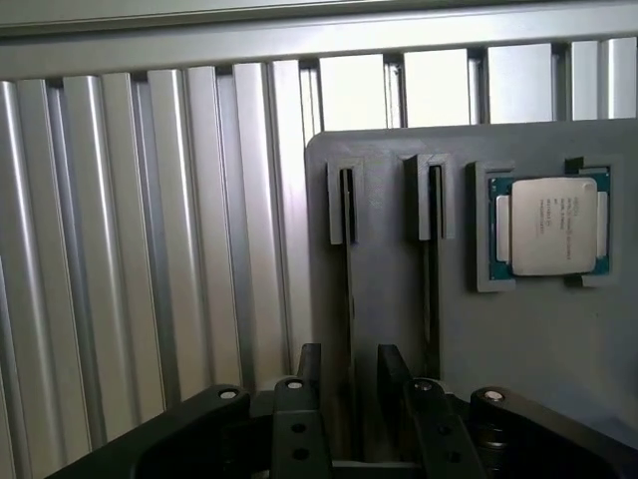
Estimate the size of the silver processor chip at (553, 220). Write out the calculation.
Actual size ≈ 4.2 cm
Opposite edges: (553, 178), (553, 274)
Size in pixels = 274 − 178 = 96 px
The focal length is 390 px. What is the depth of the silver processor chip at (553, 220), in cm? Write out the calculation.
Distance = focal length × actual size / size in pixels = 390 × 4.2 / 96 = 17.1 cm
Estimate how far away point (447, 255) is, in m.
0.183
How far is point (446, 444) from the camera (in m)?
0.077
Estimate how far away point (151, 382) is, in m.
0.197
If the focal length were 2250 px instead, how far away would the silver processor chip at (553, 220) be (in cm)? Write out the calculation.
Distance = focal length × actual size / size in pixels = 2250 × 4.2 / 96 = 98.4 cm
